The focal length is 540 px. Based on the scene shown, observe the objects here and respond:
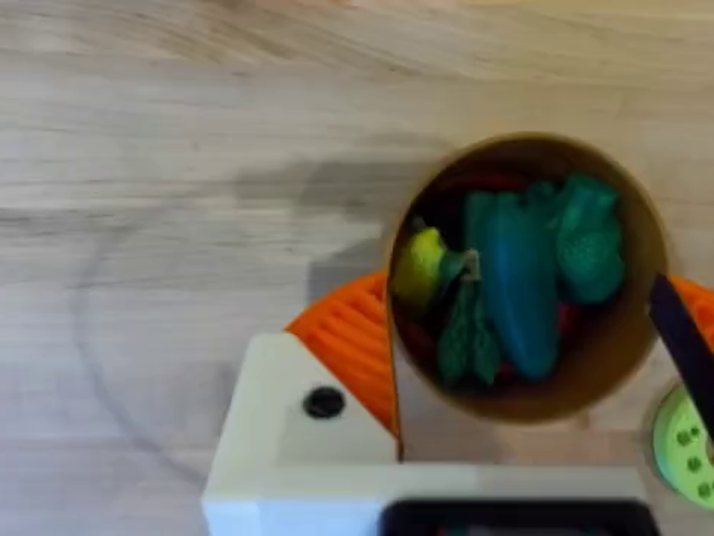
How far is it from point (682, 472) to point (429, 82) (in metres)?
0.299

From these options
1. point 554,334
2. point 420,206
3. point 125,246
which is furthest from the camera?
point 125,246

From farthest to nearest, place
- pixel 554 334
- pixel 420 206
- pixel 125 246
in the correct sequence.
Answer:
pixel 125 246 > pixel 420 206 > pixel 554 334

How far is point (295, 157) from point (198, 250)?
8.3 centimetres

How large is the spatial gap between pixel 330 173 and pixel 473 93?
105 millimetres

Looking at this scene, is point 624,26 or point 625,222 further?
point 624,26

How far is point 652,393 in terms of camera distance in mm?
353

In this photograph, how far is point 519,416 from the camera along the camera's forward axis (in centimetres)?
25.9

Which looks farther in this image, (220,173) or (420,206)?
(220,173)

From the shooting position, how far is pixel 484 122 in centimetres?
34.4

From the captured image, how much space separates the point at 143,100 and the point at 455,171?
0.645ft

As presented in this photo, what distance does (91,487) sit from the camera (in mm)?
342

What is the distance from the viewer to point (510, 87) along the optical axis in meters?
0.345

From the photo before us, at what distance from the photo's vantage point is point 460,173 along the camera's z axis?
279 mm

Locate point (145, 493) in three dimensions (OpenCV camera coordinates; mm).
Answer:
(-130, 139, 343)

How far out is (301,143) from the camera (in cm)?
34.0

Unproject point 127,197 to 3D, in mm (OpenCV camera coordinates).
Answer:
(-138, -42, 337)

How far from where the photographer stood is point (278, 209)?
0.340 meters

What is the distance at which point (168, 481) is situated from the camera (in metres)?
0.343

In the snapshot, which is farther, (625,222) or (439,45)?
(439,45)

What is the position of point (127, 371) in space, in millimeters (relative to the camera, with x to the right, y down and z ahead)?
(-139, 63, 340)

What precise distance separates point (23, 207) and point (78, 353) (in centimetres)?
9.2

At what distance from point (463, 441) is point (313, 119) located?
227mm
